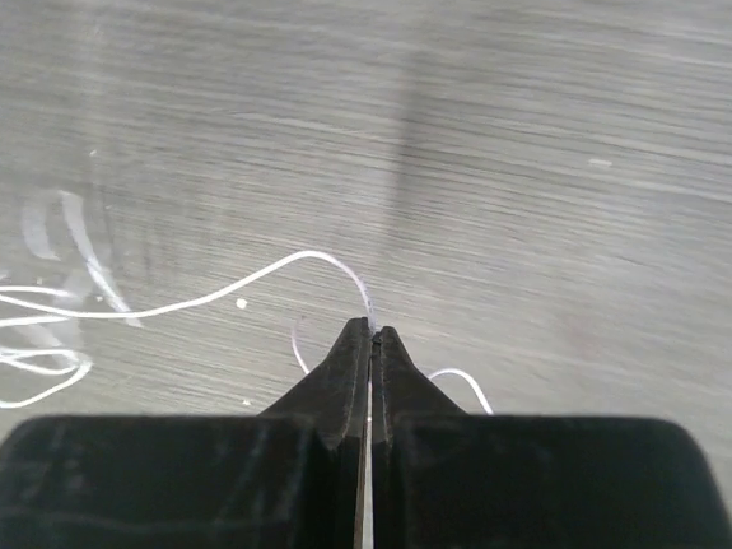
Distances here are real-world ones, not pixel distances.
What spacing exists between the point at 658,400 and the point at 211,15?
0.25 m

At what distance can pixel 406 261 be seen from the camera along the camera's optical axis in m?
0.22

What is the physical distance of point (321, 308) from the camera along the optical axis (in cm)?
24.0

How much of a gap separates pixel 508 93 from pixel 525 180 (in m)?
0.03

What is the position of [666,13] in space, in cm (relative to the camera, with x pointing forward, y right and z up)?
(16.4, 10.1, 8.8)

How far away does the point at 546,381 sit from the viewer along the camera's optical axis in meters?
0.23

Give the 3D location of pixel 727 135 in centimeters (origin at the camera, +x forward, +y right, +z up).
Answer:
(17.5, 13.1, 5.0)

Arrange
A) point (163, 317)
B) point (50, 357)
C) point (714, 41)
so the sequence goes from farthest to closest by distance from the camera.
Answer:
point (50, 357), point (163, 317), point (714, 41)

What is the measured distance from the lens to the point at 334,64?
19.2 centimetres

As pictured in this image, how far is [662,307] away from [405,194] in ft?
0.39

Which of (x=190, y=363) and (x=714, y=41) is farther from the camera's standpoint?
(x=190, y=363)

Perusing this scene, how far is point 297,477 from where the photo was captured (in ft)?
0.13

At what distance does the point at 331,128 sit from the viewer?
0.664 ft

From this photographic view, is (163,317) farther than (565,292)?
Yes

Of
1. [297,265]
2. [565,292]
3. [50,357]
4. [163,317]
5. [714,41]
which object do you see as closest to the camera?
[714,41]

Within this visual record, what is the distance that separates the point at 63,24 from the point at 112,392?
193 millimetres

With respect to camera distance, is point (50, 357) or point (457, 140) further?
point (50, 357)

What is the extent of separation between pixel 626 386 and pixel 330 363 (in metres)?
0.18

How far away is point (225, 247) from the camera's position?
0.774 feet

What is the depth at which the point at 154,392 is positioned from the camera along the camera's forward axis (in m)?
0.28

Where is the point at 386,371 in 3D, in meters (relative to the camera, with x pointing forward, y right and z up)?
(0.103, 0.004, -0.020)

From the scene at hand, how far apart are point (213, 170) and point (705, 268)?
210mm

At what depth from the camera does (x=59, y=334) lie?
281mm
